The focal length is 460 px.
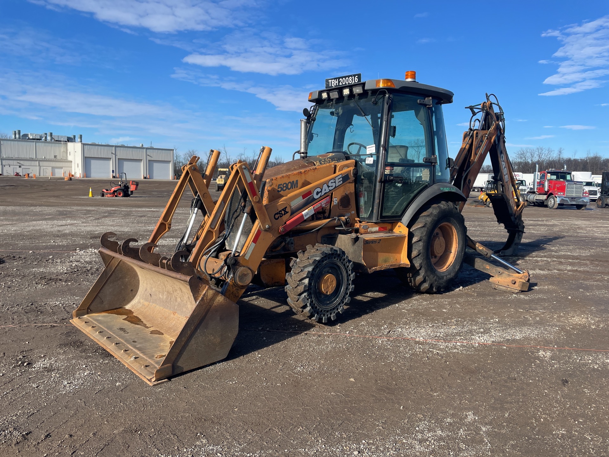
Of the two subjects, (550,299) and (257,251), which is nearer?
(257,251)

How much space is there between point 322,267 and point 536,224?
629 inches

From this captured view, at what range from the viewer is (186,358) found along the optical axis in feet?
13.0

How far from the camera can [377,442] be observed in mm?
3068

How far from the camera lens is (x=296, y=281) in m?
4.95

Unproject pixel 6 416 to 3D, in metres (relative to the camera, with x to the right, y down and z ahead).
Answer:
(-2.12, 1.34, 3.28)

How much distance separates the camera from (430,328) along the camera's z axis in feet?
17.5

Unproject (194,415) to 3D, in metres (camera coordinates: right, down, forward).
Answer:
(-0.80, 1.36, 3.35)

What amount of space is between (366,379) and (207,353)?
4.68 feet

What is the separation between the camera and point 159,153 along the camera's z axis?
260 feet

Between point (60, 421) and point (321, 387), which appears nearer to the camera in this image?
point (60, 421)

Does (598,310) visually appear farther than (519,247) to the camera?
No

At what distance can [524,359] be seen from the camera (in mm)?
4500

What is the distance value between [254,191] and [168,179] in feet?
255

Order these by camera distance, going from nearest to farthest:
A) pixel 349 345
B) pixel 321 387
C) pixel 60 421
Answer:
1. pixel 60 421
2. pixel 321 387
3. pixel 349 345

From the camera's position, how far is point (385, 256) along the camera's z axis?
6.09 m

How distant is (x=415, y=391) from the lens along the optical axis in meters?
3.81

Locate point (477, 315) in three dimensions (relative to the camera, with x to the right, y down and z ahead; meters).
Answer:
(2.22, 1.12, 5.91)

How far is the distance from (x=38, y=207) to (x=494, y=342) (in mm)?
20887

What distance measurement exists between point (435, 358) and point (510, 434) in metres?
1.31

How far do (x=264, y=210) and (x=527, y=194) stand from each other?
31.1 metres

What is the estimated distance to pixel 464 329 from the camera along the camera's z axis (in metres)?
5.36

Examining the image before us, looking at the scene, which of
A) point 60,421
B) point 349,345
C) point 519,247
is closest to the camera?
point 60,421
